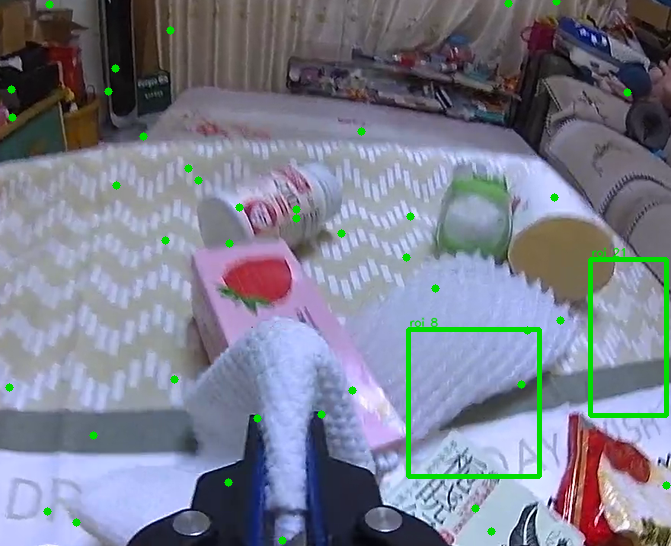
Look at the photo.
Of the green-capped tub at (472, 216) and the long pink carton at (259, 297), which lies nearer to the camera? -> The long pink carton
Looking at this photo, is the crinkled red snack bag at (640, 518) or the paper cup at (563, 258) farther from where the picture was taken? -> The paper cup
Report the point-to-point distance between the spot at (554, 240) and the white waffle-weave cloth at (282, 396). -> 224mm
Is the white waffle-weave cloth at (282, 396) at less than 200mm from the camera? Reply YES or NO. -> YES
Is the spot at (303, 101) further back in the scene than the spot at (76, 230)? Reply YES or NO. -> YES
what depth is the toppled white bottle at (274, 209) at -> 250mm
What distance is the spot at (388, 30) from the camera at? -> 2497mm
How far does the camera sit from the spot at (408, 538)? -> 68mm
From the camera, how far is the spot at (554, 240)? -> 269mm
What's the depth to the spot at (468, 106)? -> 2322mm
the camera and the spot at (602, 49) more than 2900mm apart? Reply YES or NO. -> NO
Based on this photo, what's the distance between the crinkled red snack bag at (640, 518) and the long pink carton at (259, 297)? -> 193mm
